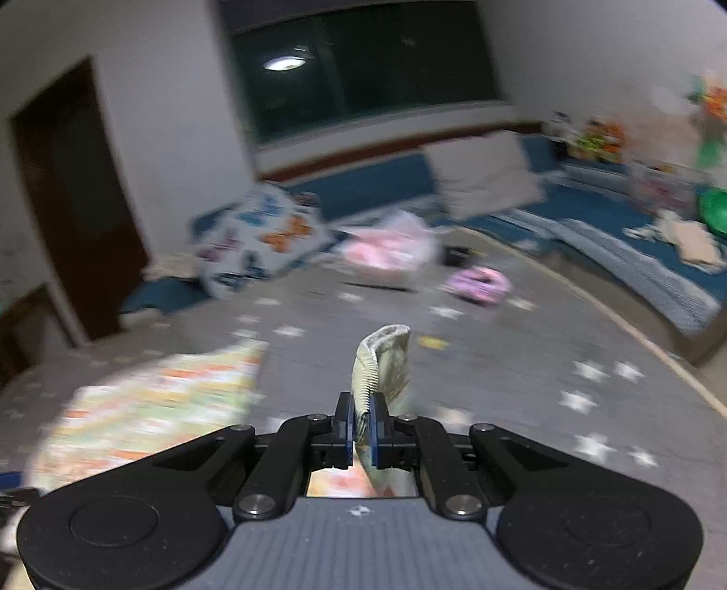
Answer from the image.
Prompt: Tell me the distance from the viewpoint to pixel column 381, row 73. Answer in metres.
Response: It's about 2.339 m away.

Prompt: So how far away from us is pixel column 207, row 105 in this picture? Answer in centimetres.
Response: Estimated at 165.2 cm.

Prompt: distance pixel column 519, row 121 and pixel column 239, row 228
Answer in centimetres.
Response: About 233.6 cm.

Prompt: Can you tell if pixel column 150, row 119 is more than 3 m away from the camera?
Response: no

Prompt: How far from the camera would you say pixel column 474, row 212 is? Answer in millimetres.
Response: Around 1777 mm.

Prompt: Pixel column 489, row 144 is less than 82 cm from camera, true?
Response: no

